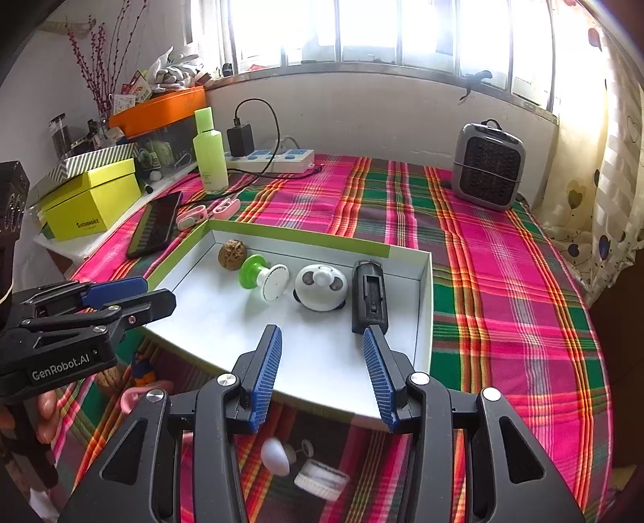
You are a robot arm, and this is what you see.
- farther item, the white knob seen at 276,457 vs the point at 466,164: point at 466,164
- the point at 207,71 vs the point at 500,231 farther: point at 207,71
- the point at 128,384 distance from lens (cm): 14.9
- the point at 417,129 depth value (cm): 47.8
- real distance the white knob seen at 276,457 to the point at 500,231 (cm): 37.4
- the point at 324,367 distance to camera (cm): 16.8
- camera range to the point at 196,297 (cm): 21.9
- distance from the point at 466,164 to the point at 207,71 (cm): 64.1
